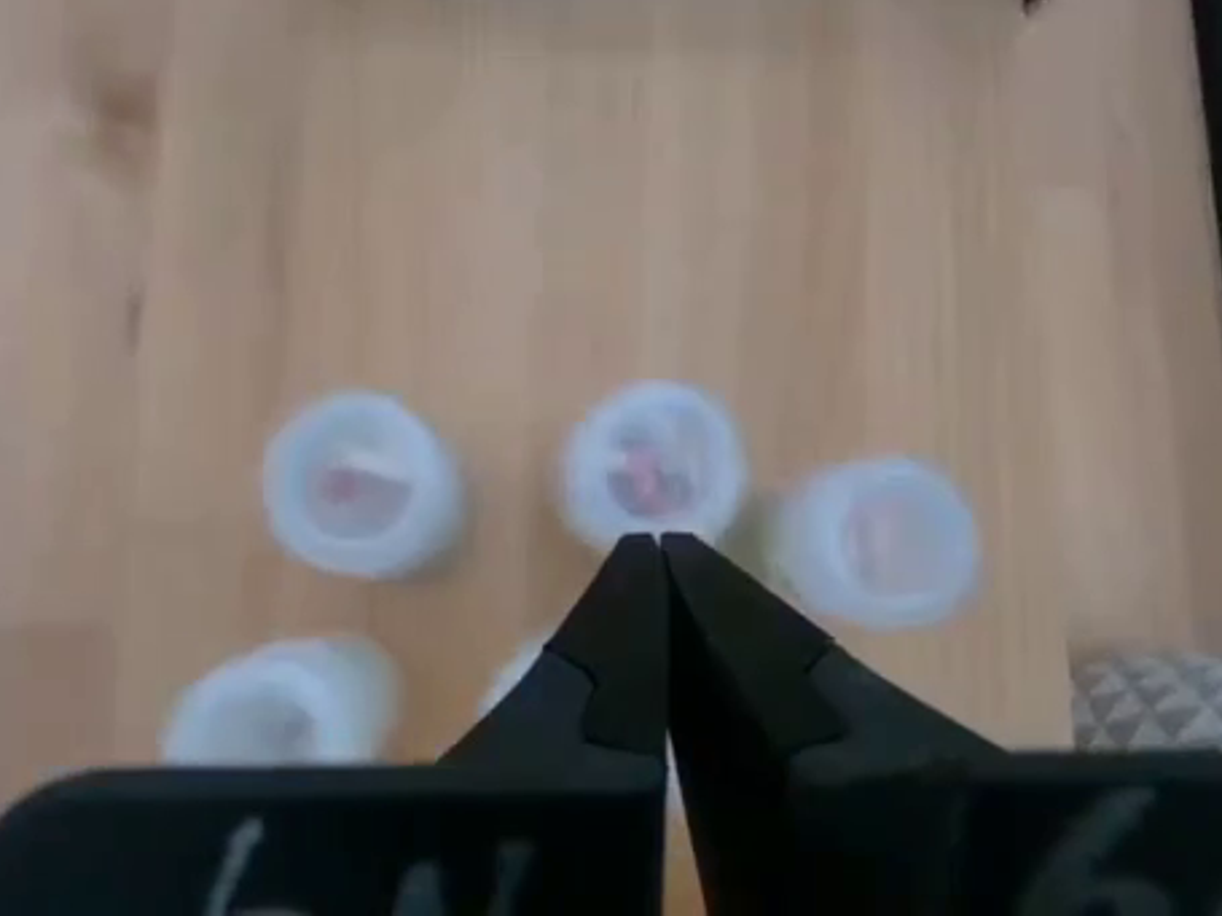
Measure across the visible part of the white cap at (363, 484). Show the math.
True size ≈ 3.1 cm
Edges: (363, 393), (363, 576)
Size in pixels = 576 - 393 = 183 px
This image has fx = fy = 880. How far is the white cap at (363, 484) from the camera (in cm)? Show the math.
Depth = focal length · true size / size in pixels = 880 · 3.1 / 183 = 14.9 cm
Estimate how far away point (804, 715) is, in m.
0.06
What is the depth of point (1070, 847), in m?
0.04
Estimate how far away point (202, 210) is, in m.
0.36
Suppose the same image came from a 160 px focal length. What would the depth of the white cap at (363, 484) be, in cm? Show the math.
Depth = focal length · true size / size in pixels = 160 · 3.1 / 183 = 2.7 cm
